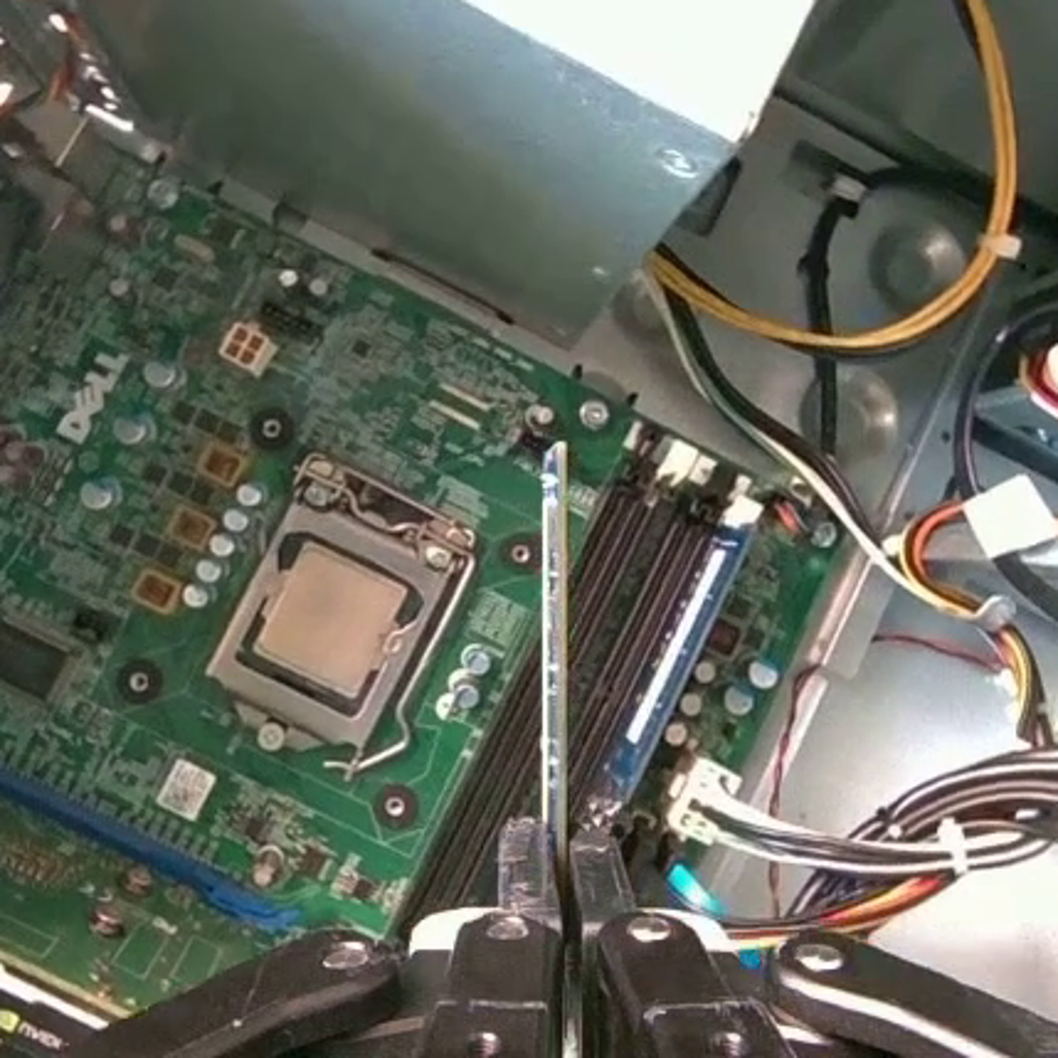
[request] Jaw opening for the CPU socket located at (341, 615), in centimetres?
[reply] Probably around 5.0 centimetres.
